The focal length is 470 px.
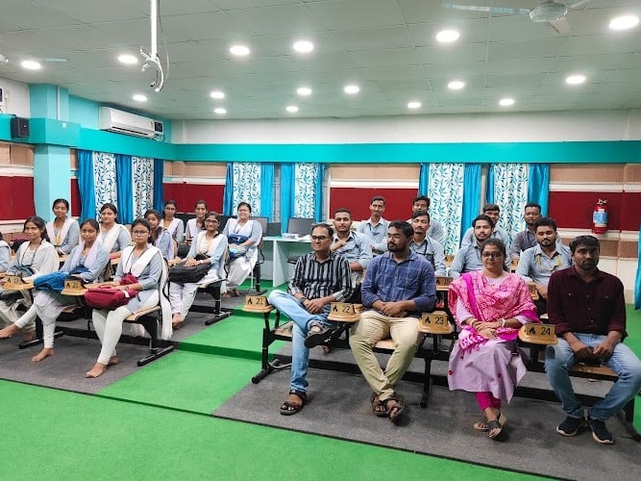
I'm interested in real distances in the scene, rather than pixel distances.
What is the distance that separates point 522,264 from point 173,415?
3202 millimetres

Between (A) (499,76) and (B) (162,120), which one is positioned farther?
(B) (162,120)

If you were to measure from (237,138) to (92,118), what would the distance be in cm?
262

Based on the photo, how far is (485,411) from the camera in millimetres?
3027

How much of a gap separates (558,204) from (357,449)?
6346mm

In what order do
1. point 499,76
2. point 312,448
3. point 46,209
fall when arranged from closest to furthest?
point 312,448
point 499,76
point 46,209

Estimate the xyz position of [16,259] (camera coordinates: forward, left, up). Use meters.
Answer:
(4.67, 3.09, -0.19)

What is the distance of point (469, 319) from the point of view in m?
3.17

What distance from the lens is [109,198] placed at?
768cm

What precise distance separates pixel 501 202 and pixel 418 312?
4892 millimetres

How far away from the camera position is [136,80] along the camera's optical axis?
5944 mm

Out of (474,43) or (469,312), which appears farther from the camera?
(474,43)

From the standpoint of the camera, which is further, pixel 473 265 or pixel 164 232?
pixel 164 232

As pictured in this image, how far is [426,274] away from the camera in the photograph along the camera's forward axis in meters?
3.52

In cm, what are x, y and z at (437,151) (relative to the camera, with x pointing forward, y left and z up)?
(793, -197, 150)

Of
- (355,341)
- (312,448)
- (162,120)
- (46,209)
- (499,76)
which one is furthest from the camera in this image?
(162,120)

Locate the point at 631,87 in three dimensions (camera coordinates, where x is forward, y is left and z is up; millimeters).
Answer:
(5757, -3757, 1851)

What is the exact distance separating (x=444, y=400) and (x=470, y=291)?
866 mm

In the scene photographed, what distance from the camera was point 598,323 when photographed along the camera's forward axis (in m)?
3.08

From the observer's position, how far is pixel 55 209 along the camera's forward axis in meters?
5.72

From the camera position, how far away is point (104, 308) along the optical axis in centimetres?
390

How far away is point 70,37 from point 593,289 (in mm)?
4847

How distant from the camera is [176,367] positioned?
4.06m
